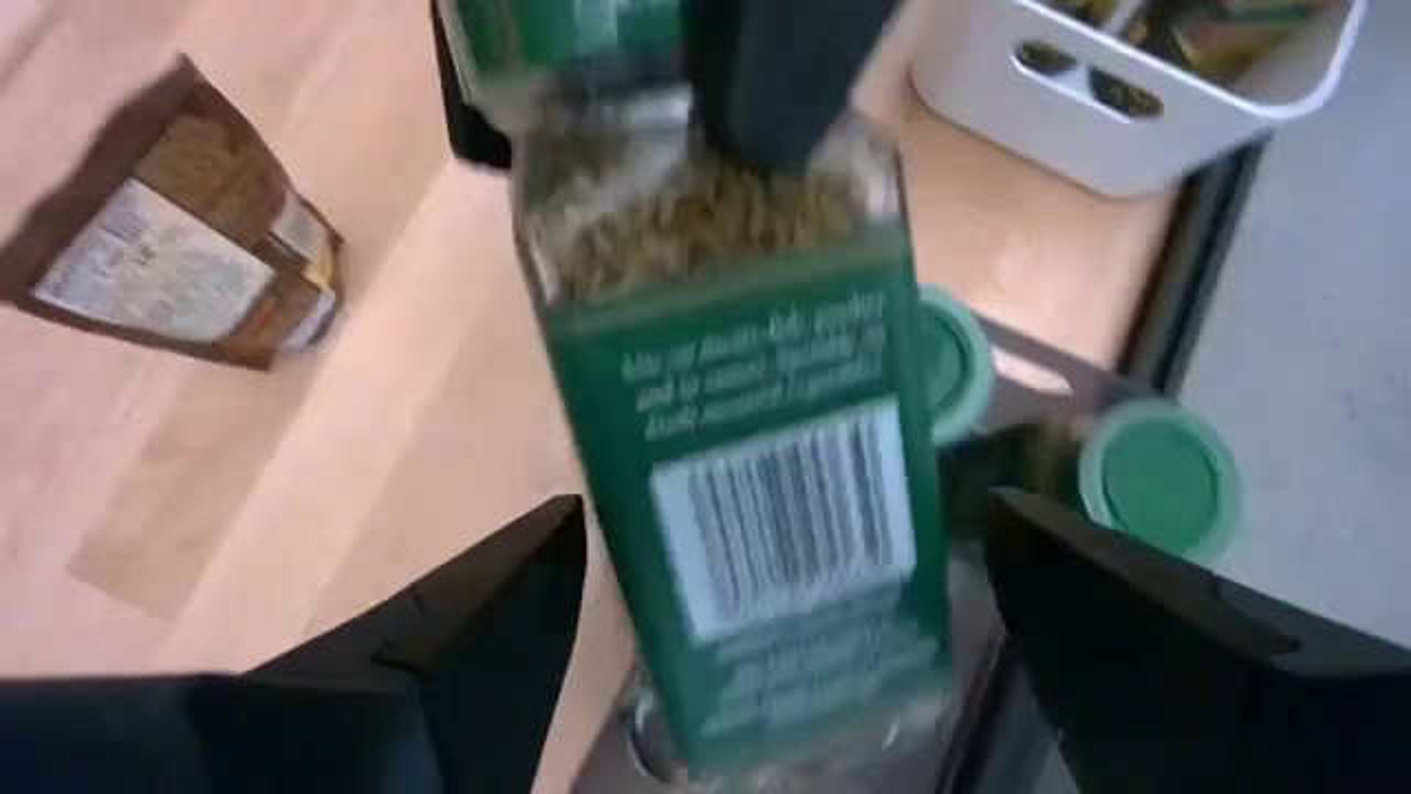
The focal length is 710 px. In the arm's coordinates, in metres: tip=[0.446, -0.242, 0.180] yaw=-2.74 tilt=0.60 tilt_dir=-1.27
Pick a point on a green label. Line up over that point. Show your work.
Green label: at (759, 477)
Spot straight below the gripper: (777, 523)
Gap right in the image ≈ -0.008 m
Gap up in the image ≈ 0.002 m
Image right, in the arm's axes = (cos(yaw), sin(yaw)) = (cos(-2.74), sin(-2.74)) = (-0.920, -0.391)
Image up, in the arm's axes = (-sin(yaw), cos(yaw)) = (0.391, -0.920)
Move = gap right × image right + gap up × image up = -0.008 × (-0.920, -0.391) + 0.002 × (0.391, -0.920) = (0.008, 0.001) m
New position = tip + move = (0.446, -0.242) + (0.008, 0.001) = (0.454, -0.241) m
Distance to move = √(0.008² + 0.001²) = 0.008 m
Lined up before moving (within 0.02 m)? 0.008 < 0.02, so yes
